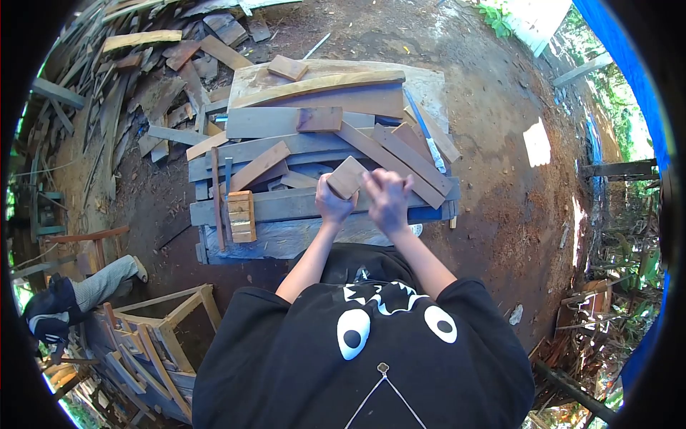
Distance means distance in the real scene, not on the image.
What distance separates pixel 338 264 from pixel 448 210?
52.2 cm

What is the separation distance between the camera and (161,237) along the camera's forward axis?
1283 mm

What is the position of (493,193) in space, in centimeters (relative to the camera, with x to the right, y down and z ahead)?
(123.8, -21.2, 145.0)

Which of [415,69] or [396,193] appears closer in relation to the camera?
[396,193]

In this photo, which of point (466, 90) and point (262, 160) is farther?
point (466, 90)

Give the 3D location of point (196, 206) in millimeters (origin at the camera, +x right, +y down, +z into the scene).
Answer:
(-489, -44, 632)

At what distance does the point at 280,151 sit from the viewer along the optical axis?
24.76 inches

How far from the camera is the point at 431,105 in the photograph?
720mm

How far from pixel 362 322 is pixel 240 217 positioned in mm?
502

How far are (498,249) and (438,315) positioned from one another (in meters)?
1.736

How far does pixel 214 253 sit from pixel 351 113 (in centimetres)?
65.8

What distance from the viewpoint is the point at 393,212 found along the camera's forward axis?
16.40 inches

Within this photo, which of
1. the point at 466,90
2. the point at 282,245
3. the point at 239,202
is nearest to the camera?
the point at 239,202

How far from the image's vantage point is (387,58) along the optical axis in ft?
4.308

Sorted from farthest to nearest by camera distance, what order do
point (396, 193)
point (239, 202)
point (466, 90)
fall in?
point (466, 90), point (239, 202), point (396, 193)

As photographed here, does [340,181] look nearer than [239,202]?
Yes

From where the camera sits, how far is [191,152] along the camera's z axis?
62.5 centimetres

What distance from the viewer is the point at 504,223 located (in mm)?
1472

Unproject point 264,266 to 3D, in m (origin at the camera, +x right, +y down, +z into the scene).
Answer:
(-0.487, 0.299, 1.327)

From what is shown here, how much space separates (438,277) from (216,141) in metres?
0.760

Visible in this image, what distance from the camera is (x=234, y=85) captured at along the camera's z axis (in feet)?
2.178

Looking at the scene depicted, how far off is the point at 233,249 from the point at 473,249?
1.570m

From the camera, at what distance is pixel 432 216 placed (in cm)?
71.2
